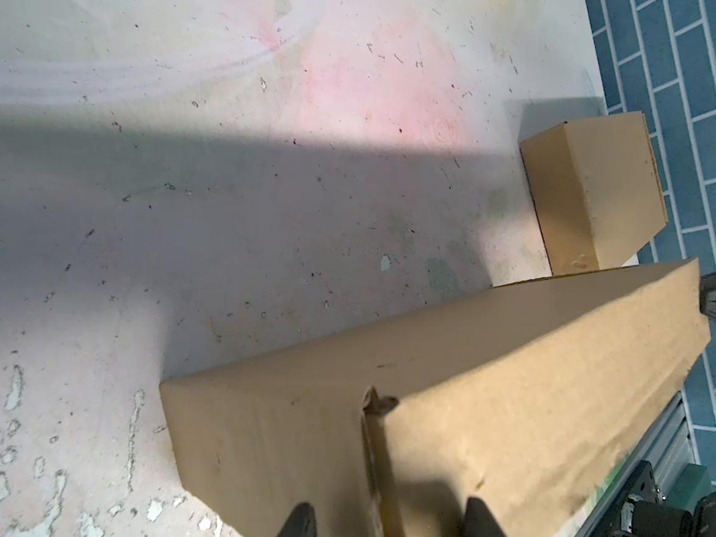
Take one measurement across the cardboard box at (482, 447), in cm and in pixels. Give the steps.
Actual size ≈ 21.2 cm
Opposite edges: (224, 521), (676, 392)
Apparent size = √((676 - 224)² + (521 - 392)²) = 470 px
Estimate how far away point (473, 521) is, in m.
0.08
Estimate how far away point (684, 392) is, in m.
0.72
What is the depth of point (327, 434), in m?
0.10
